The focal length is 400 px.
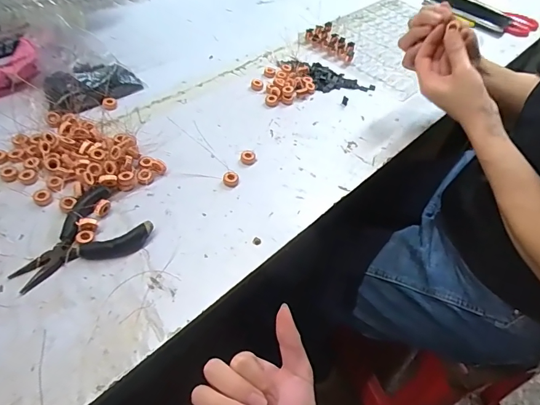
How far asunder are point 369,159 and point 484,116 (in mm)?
146

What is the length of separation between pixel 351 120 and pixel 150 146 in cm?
29.7

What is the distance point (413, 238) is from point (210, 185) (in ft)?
1.213

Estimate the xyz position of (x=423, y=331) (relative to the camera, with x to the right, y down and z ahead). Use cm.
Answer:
(24.3, 20.4, 64.0)

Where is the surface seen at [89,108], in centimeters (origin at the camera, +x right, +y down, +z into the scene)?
(-24.7, -12.8, 55.4)

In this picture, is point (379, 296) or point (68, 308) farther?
point (379, 296)

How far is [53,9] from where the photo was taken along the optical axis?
546mm

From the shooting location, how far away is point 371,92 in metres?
0.666

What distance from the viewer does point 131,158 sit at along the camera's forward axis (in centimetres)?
47.7

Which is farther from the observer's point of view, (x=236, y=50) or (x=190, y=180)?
(x=236, y=50)

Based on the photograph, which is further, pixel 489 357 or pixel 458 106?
pixel 489 357

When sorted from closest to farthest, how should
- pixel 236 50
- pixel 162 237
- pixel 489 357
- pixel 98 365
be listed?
1. pixel 98 365
2. pixel 162 237
3. pixel 489 357
4. pixel 236 50

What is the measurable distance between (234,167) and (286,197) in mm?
77

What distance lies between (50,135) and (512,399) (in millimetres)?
1281

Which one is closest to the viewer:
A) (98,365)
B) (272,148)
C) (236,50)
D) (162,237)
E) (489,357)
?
(98,365)

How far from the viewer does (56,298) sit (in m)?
0.370

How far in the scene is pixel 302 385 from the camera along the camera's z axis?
0.345 metres

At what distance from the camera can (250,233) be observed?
0.446 meters

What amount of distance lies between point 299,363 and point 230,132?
0.325 metres

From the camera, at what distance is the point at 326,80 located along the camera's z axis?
665 mm

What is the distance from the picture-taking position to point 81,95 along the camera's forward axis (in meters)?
0.552

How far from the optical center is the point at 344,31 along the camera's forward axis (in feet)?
2.583

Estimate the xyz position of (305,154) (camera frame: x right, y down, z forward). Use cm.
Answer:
(4.9, -6.5, 54.9)
